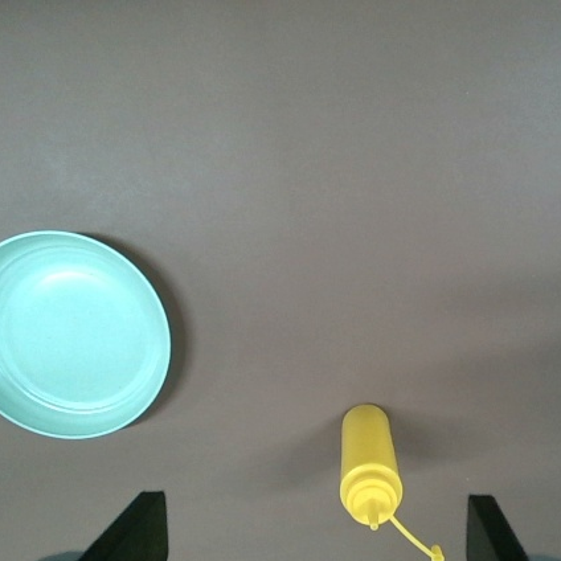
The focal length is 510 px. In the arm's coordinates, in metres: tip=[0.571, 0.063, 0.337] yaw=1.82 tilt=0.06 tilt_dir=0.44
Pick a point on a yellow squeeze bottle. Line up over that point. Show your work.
Yellow squeeze bottle: at (371, 486)
Where the gripper would land: (337, 322)
Gap right in the image ~ 0.026 m
Gap up in the image ~ -0.101 m
Image right, in the arm's axes = (cos(yaw), sin(yaw)) = (cos(1.82), sin(1.82)) = (-0.247, 0.969)
Image up, in the arm's axes = (-sin(yaw), cos(yaw)) = (-0.969, -0.247)
Move = gap right * image right + gap up * image up = 0.026 * (-0.247, 0.969) + (-0.101) * (-0.969, -0.247) = (0.091, 0.050) m
Goal = tip + move = (0.571, 0.063) + (0.091, 0.050) = (0.662, 0.113) m
Distance to move = sqrt(0.091**2 + 0.050**2) = 0.104 m
Lined up before moving (within 0.02 m)? 0.104 >= 0.02, so no
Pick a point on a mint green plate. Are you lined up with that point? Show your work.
Mint green plate: at (62, 331)
Where the gripper would land: (337, 322)
Gap right in the image ~ -0.264 m
Gap up in the image ~ -0.005 m
Image right, in the arm's axes = (cos(yaw), sin(yaw)) = (cos(1.82), sin(1.82)) = (-0.247, 0.969)
Image up, in the arm's axes = (-sin(yaw), cos(yaw)) = (-0.969, -0.247)
Move = gap right * image right + gap up * image up = -0.264 * (-0.247, 0.969) + (-0.005) * (-0.969, -0.247) = (0.070, -0.255) m
Goal = tip + move = (0.571, 0.063) + (0.070, -0.255) = (0.641, -0.192) m
Distance to move = sqrt(0.070**2 + (-0.255)**2) = 0.264 m
Lined up (within 0.02 m)? 0.264 >= 0.02, so no
